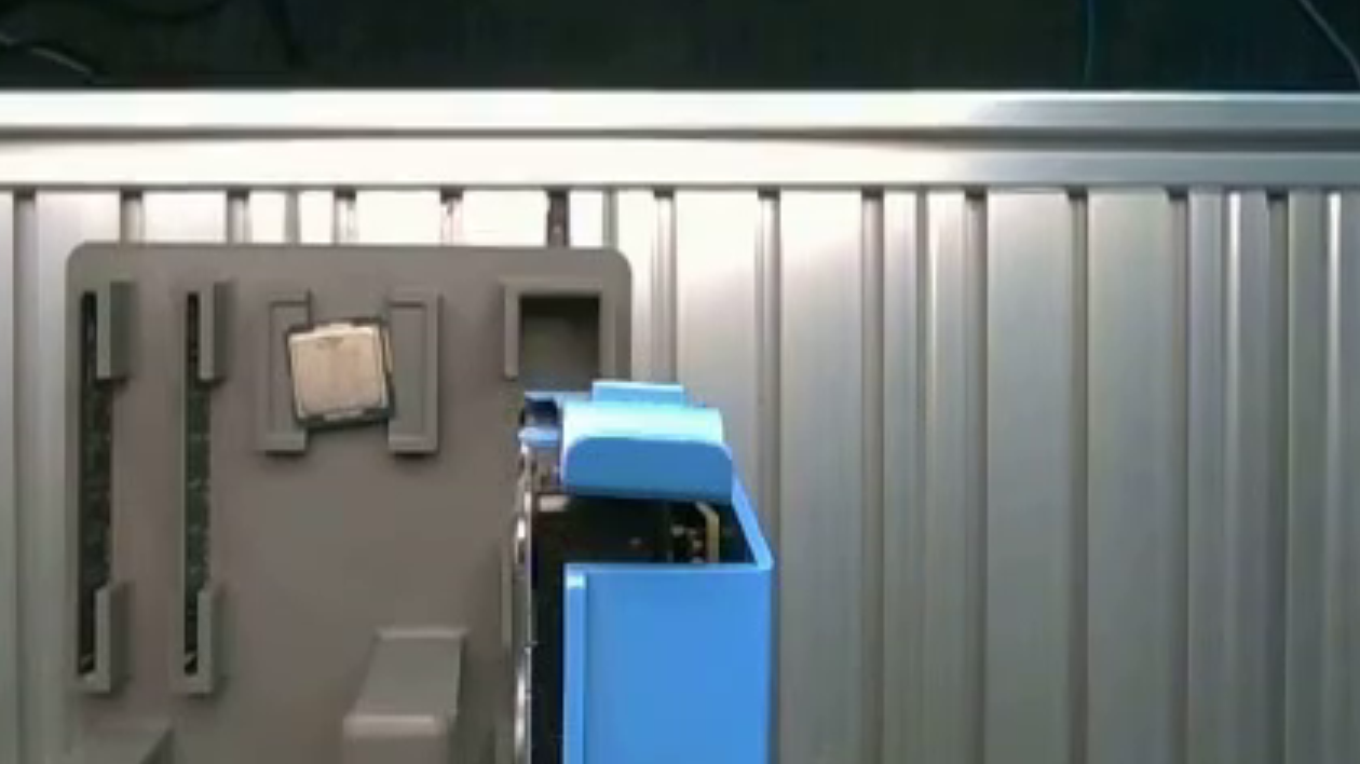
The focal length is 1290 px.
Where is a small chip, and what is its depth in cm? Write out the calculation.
Position in the image: (338, 360)
Endpoints: (336, 326), (345, 423)
Apparent span = sqrt((345 - 336)**2 + (423 - 326)**2) = 97 px
Real span ~ 3.5 cm
Depth = focal length * real span / apparent span = 1290 * 3.5 / 97 = 46.5 cm
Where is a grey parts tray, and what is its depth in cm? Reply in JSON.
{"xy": [286, 412], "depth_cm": 46.3}
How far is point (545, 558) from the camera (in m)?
0.124
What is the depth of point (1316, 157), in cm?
49.0
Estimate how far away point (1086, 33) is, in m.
1.339
